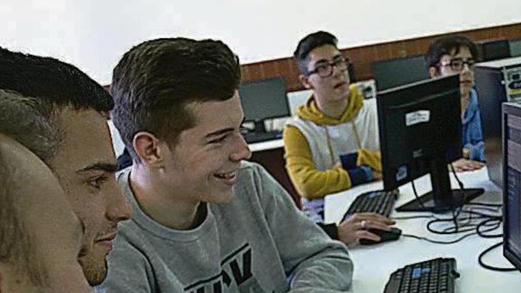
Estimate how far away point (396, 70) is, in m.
4.527
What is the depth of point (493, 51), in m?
3.840
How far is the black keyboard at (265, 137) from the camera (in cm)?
424.2
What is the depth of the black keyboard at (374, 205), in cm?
221.0
